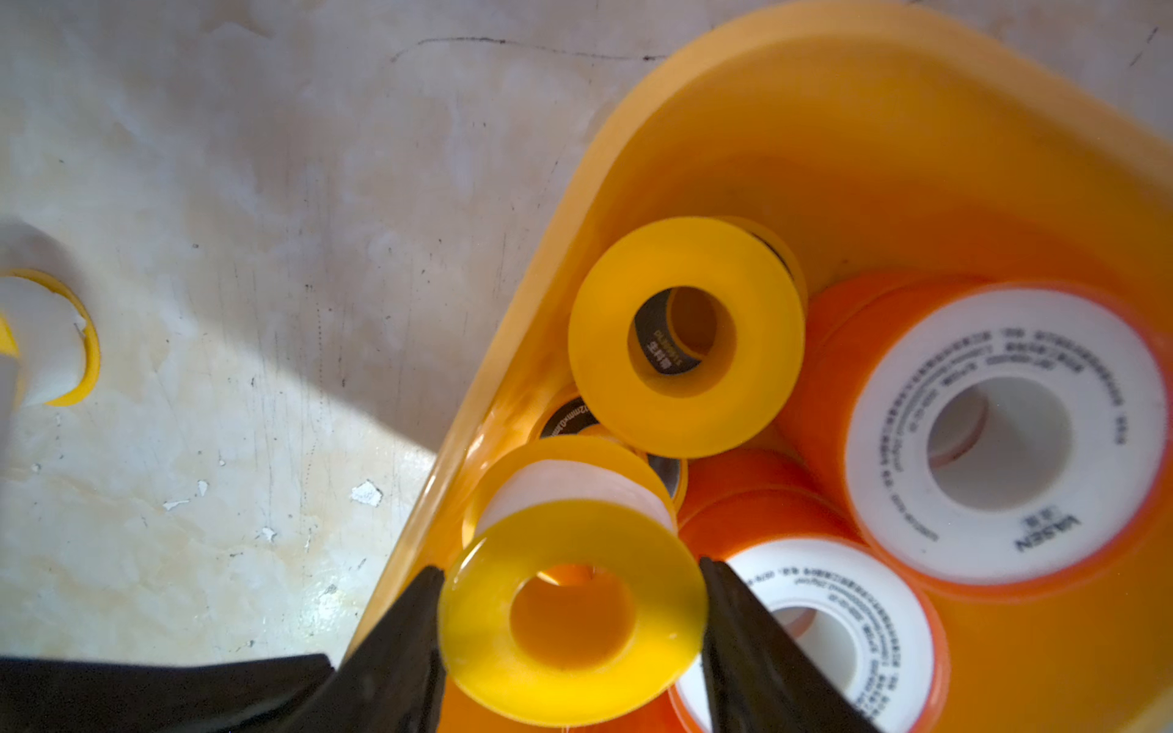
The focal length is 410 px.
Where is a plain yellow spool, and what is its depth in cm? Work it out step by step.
Pixel: (694, 413)
Endpoints: (686, 217), (686, 457)
Span in the image = 457 - 217 = 240 px
True span ≈ 5.8 cm
Depth = focal length · true span / span in the image = 410 · 5.8 / 240 = 9.9 cm
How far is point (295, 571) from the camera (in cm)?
18.9
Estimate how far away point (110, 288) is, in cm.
17.0
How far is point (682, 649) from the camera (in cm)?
9.3
